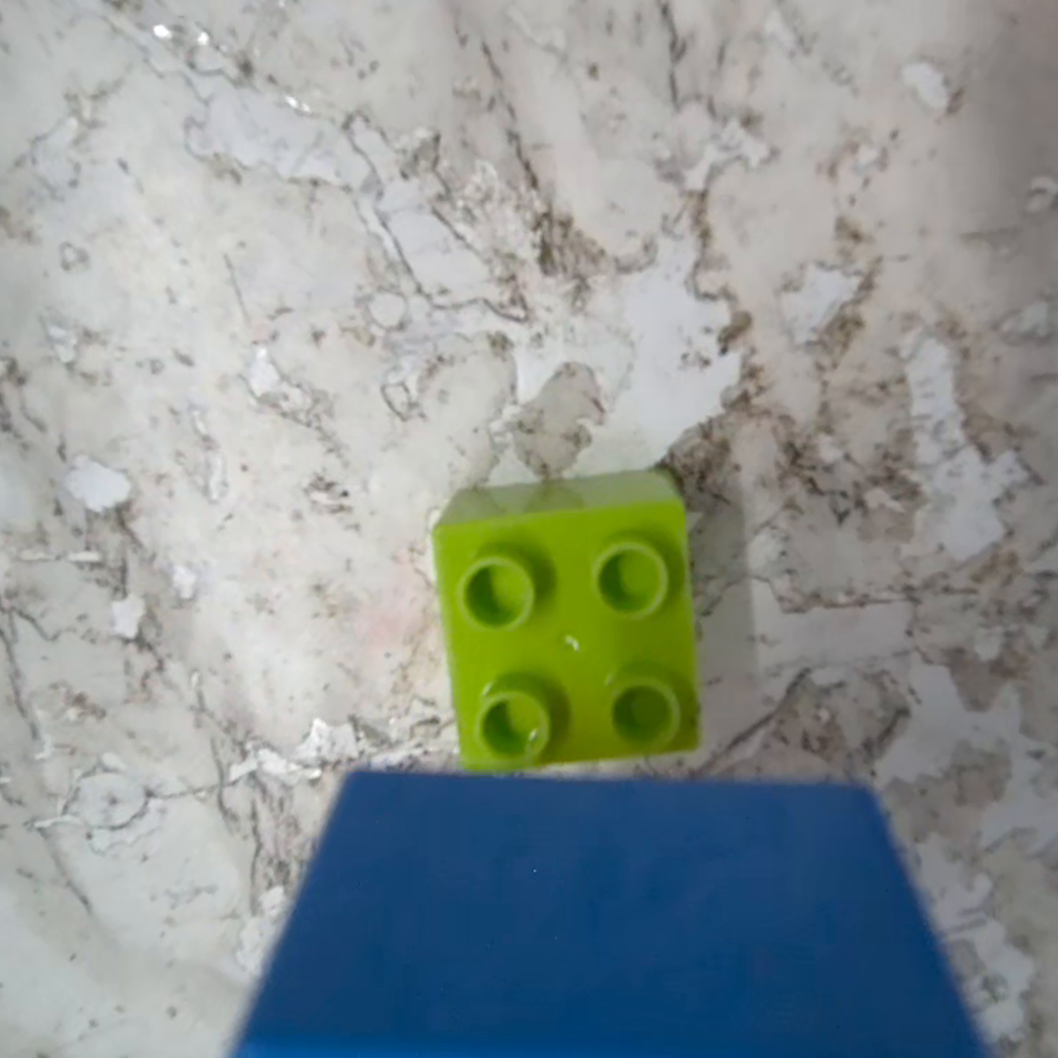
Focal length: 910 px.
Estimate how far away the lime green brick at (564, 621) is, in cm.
11.2
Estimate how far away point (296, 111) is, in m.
0.122
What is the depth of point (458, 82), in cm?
12.1
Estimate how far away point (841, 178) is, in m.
0.122
